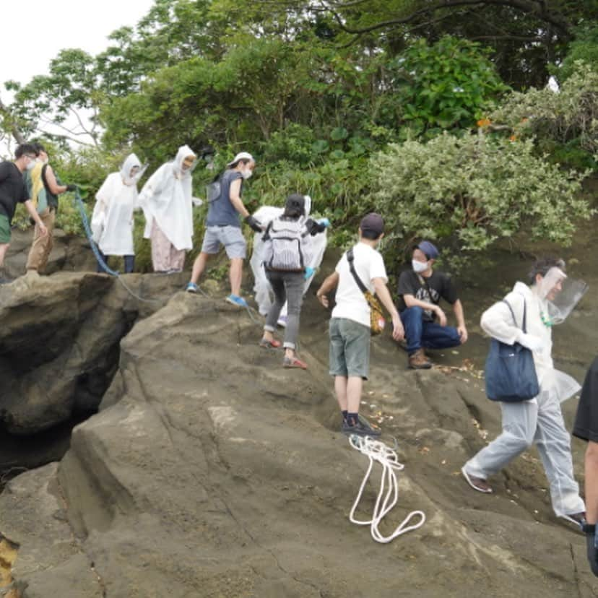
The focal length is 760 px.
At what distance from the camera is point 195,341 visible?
7438mm

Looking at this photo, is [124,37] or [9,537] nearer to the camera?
[9,537]

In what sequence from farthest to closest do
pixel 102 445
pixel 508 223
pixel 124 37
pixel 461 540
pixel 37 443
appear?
pixel 124 37 > pixel 37 443 > pixel 508 223 > pixel 102 445 > pixel 461 540

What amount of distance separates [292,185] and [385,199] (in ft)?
5.76

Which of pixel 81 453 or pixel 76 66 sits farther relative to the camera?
pixel 76 66

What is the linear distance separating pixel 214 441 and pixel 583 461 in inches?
140

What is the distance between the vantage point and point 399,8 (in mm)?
12062

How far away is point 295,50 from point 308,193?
248 centimetres

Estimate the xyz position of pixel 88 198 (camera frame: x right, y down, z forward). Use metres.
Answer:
(-3.80, -1.82, 13.66)

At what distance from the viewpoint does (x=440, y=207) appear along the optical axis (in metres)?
8.91

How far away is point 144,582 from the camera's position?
465cm

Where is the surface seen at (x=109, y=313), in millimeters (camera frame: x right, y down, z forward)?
(-2439, 190, 9734)

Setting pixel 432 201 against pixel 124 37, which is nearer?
pixel 432 201

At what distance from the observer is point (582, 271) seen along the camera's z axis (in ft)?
32.4

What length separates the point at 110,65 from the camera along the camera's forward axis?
22.2m

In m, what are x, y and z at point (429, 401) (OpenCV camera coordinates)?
(1.32, 1.03, 7.64)

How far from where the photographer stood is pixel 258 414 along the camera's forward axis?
247 inches

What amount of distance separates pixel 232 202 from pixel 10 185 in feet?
8.60

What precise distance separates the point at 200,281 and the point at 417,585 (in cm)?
618

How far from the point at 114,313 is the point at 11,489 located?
3.60 m

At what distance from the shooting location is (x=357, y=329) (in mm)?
6184

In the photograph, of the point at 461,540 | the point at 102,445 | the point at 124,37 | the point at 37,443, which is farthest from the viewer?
the point at 124,37

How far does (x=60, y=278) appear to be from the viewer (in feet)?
30.3
